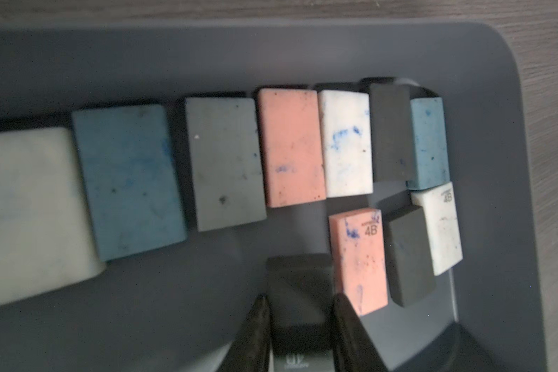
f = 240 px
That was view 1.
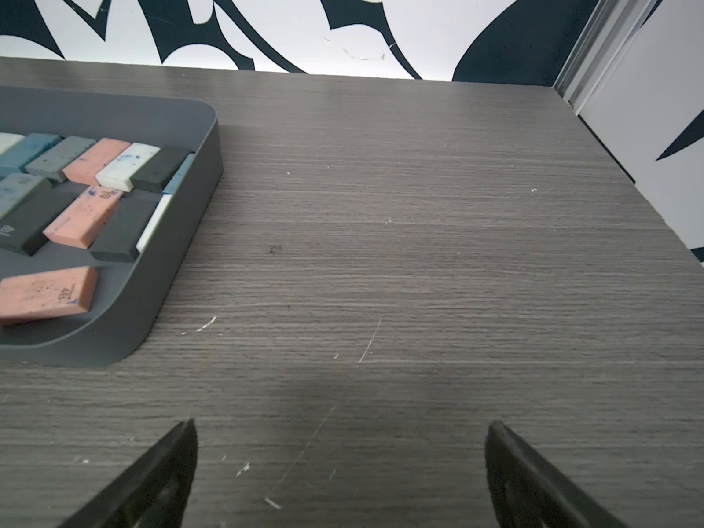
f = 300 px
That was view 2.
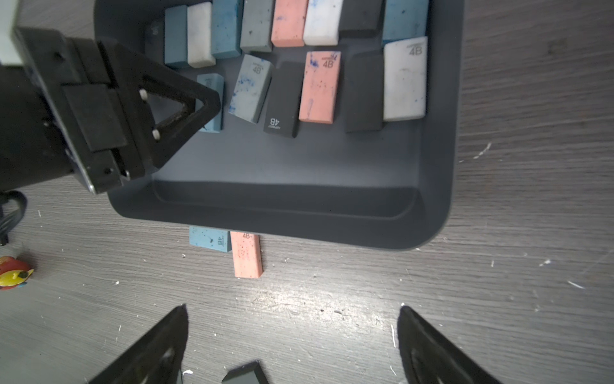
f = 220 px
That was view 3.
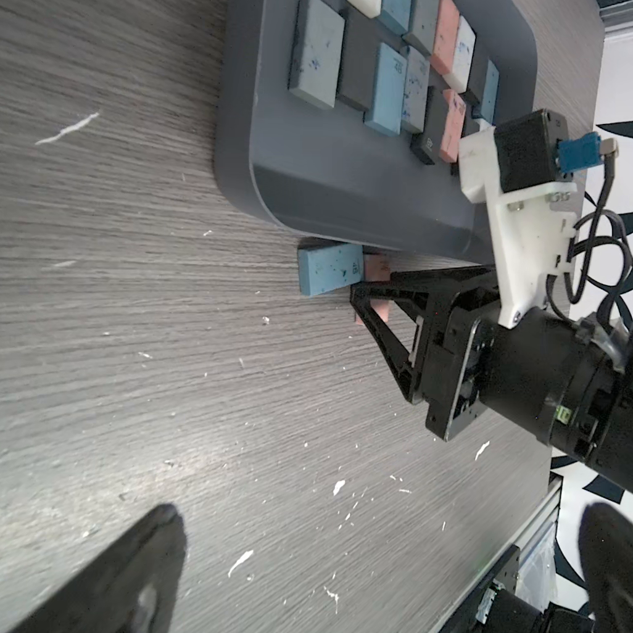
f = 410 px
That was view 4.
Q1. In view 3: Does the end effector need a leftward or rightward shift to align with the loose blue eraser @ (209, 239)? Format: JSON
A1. {"value": "left"}

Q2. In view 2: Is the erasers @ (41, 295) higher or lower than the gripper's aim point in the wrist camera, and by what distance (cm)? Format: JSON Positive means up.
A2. {"up_cm": 0.2}

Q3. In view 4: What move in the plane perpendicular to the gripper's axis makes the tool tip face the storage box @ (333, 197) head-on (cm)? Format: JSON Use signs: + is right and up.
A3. {"right_cm": -2.4, "up_cm": 2.6}

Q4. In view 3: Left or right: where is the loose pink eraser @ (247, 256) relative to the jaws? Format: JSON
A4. {"value": "left"}

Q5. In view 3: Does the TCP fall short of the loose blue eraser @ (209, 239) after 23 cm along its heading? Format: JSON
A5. {"value": false}

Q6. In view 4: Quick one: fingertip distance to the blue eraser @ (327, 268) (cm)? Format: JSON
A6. {"value_cm": 16.3}

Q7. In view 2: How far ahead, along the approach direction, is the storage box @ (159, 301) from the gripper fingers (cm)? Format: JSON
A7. {"value_cm": 7.9}

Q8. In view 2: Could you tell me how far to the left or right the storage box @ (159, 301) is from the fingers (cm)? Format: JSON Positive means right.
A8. {"right_cm": -10.9}

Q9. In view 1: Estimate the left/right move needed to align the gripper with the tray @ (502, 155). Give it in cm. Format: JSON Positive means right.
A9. {"right_cm": 10.1}

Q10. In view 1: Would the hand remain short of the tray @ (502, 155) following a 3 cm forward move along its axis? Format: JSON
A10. {"value": true}

